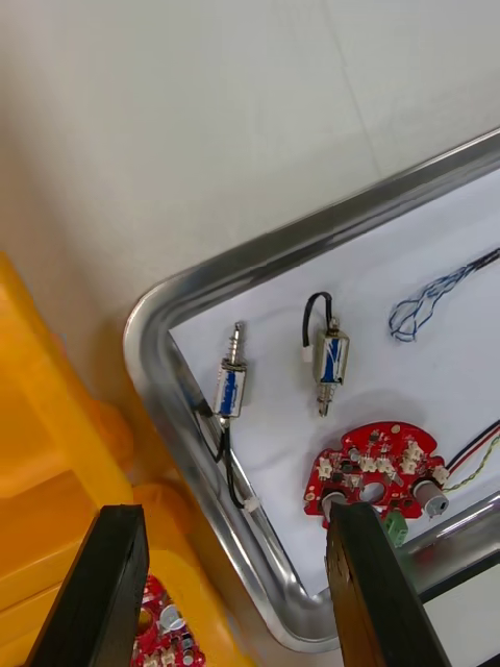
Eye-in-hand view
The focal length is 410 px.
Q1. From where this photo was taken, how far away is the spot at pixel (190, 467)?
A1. 21.9 cm, roughly.

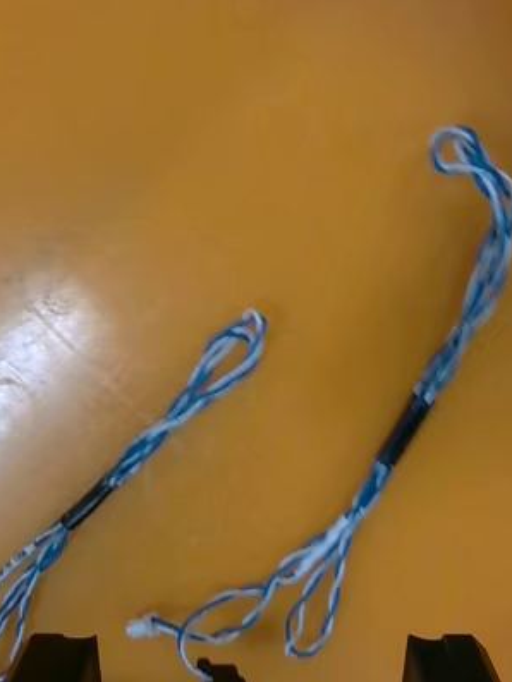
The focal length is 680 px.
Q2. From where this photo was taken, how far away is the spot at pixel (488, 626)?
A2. 18.3 cm, roughly.

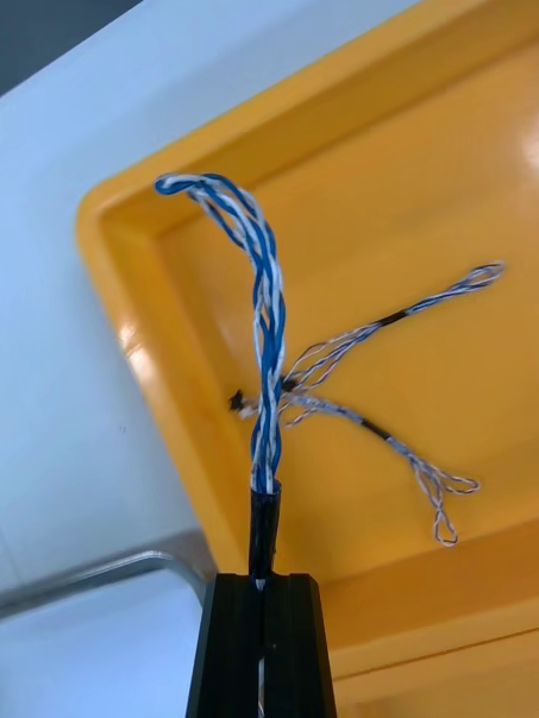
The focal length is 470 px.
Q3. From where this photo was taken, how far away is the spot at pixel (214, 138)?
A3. 24.4 cm, roughly.

